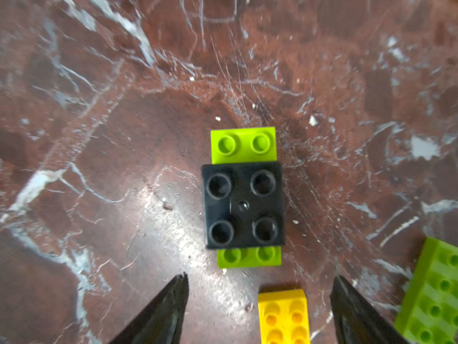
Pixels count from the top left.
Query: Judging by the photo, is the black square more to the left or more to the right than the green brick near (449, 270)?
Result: Left.
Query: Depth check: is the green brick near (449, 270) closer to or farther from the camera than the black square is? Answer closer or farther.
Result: Farther.
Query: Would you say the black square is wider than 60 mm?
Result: No.
